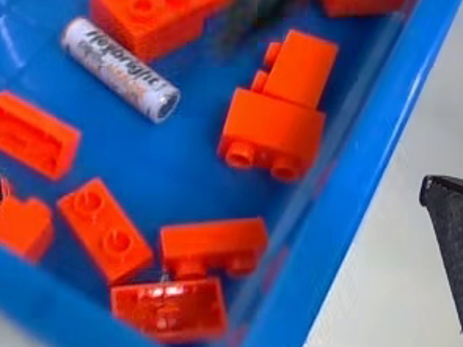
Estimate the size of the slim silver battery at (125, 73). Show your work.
Actual size: about 4.8 cm
Opposite edges: (66, 27), (172, 110)
Size in pixels = sqrt((172 - 66)^2 + (110 - 27)^2) = 135 px
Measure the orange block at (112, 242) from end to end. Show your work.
Actual size: about 2.9 cm
Opposite edges: (75, 190), (134, 272)
Size in pixels = sqrt((134 - 75)^2 + (272 - 190)^2) = 101 px
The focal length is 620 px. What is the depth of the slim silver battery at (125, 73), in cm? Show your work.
Distance = focal length * actual size / size in pixels = 620 * 4.8 / 135 = 22.0 cm
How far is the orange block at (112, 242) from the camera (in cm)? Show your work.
Distance = focal length * actual size / size in pixels = 620 * 2.9 / 101 = 17.8 cm
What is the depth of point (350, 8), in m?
0.23
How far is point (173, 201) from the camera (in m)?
0.20
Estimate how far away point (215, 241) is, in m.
0.18
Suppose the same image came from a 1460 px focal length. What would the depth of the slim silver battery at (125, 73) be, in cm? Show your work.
Distance = focal length * actual size / size in pixels = 1460 * 4.8 / 135 = 51.9 cm
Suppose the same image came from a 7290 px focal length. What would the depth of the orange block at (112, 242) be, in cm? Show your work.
Distance = focal length * actual size / size in pixels = 7290 * 2.9 / 101 = 209.3 cm
